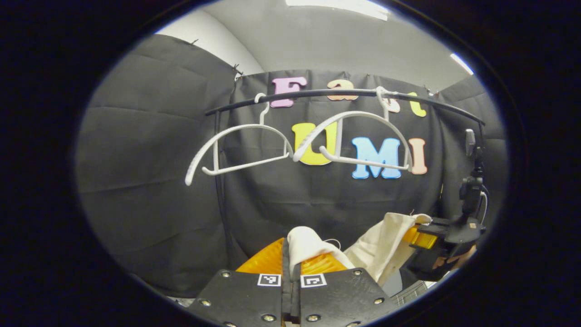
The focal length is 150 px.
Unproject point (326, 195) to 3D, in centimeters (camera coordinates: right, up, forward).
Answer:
(23.2, -21.6, 87.5)

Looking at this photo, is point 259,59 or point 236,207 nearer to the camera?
point 236,207

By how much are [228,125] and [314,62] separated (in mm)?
2508

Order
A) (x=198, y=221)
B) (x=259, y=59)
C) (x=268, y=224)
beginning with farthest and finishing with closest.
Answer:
1. (x=259, y=59)
2. (x=268, y=224)
3. (x=198, y=221)

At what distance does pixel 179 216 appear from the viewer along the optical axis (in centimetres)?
61.4

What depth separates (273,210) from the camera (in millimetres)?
927

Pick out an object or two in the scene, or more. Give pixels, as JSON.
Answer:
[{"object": "black rail", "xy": [344, 92]}, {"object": "black upright post", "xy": [219, 181]}, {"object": "cream garment", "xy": [381, 249]}]

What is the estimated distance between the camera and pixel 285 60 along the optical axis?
2192 millimetres

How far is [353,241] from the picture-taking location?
822mm

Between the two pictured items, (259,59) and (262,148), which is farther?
(259,59)

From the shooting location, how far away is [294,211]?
0.905 metres

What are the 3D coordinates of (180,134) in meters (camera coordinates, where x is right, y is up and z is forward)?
(-0.608, 0.200, 0.625)

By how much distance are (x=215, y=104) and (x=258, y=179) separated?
696mm

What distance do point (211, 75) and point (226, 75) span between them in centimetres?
20.8

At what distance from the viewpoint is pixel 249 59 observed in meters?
1.847

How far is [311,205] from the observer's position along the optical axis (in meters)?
0.889

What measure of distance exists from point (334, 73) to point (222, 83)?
0.884 metres

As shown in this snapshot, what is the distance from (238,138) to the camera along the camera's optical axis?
3.080 ft
